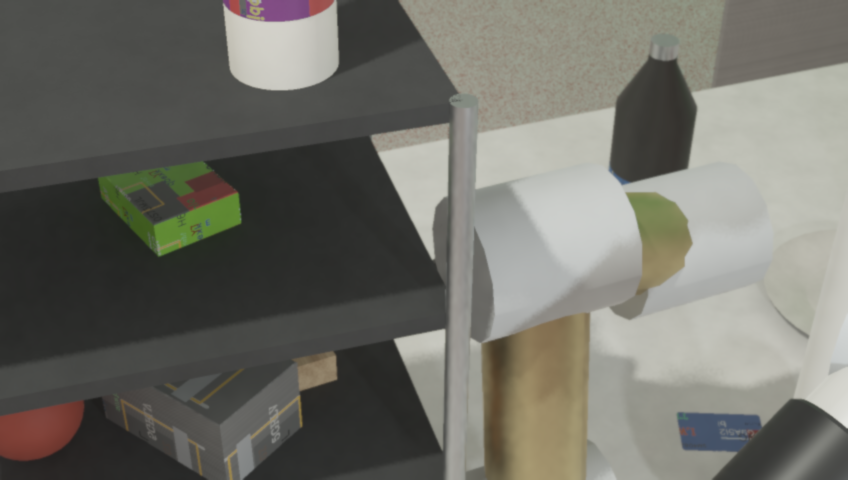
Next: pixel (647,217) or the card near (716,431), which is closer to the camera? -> Pixel (647,217).
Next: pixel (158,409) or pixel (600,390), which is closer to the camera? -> Pixel (158,409).
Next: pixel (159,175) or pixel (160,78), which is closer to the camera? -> Pixel (160,78).
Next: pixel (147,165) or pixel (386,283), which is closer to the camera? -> Pixel (147,165).
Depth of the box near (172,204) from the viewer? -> Roughly 78.7 cm.
